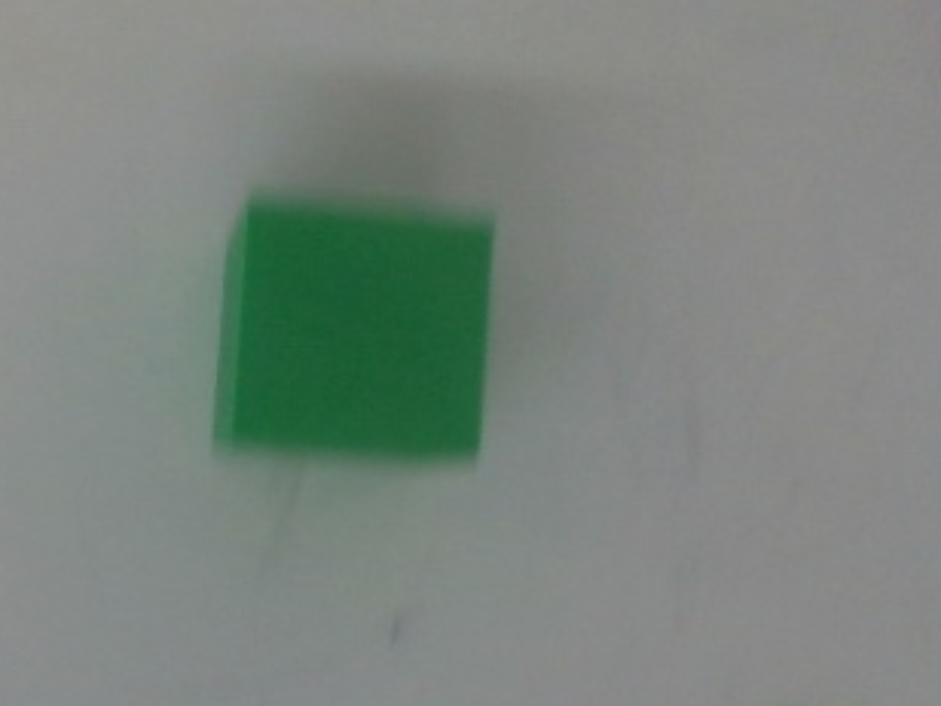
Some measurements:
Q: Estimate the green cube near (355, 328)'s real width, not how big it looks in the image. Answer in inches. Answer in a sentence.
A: The width across the green cube near (355, 328) works out to 2.0 in.
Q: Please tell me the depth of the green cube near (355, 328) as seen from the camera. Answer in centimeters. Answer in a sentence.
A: The green cube near (355, 328) has a depth from the camera of 26.7 cm.
